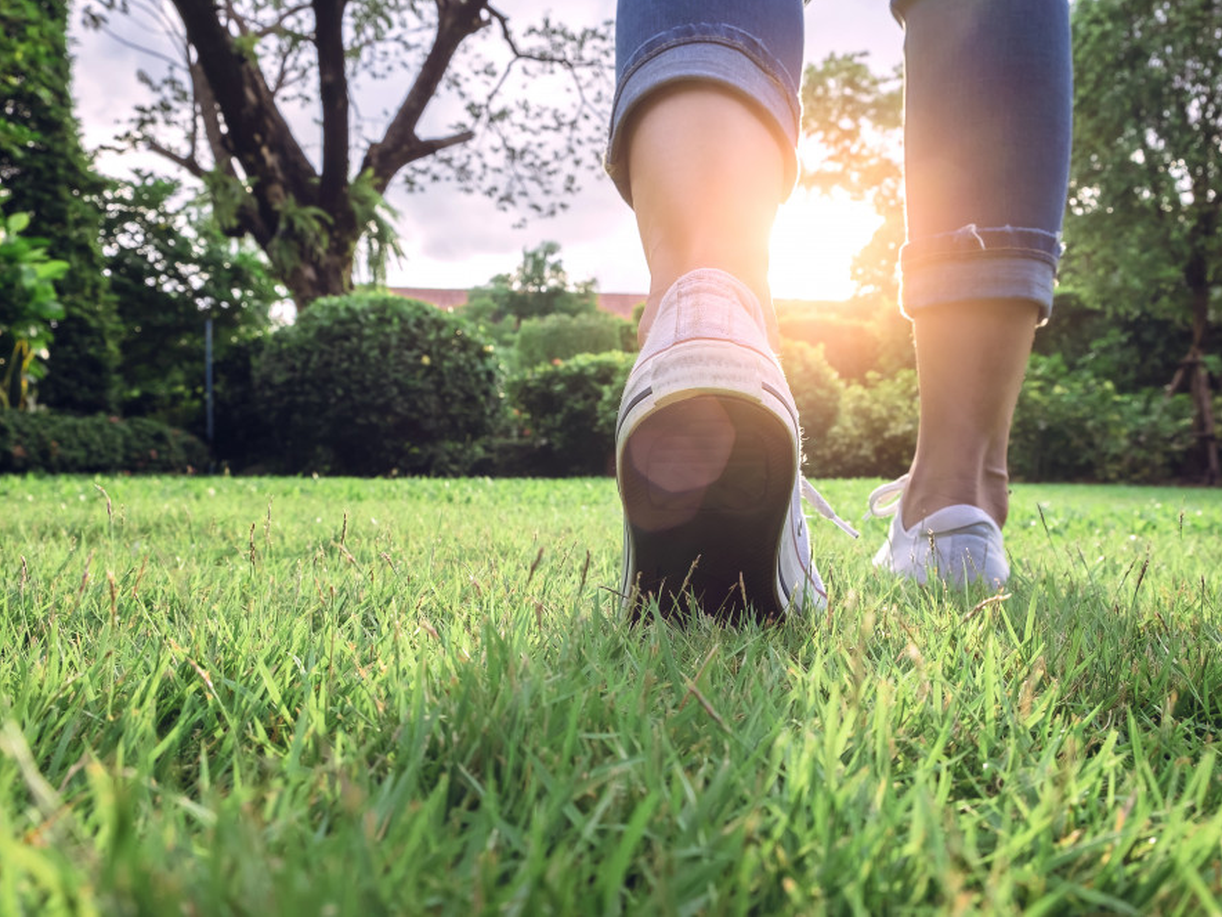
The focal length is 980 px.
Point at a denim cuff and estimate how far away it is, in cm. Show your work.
Position in the image: (713, 68)
Endpoints: (614, 91), (795, 86)
Span in pixels = √((795 − 614)² + (91 − 86)²) = 181 px
Actual span ≈ 10.8 cm
Distance = focal length × actual span ÷ span in pixels = 980 × 10.8 ÷ 181 = 58.5 cm
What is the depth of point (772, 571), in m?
0.541
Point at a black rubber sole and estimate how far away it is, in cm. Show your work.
Position in the image: (708, 506)
Endpoints: (705, 612), (713, 396)
Span in pixels = √((713 − 705)² + (612 − 396)²) = 216 px
Actual span ≈ 11.3 cm
Distance = focal length × actual span ÷ span in pixels = 980 × 11.3 ÷ 216 = 51.3 cm
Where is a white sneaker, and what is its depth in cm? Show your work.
Position in the image: (713, 464)
Endpoints: (696, 271), (727, 617)
Span in pixels = √((727 − 696)² + (617 − 271)²) = 347 px
Actual span ≈ 18.3 cm
Distance = focal length × actual span ÷ span in pixels = 980 × 18.3 ÷ 347 = 51.7 cm
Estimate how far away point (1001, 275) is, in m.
0.741
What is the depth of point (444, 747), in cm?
36.1
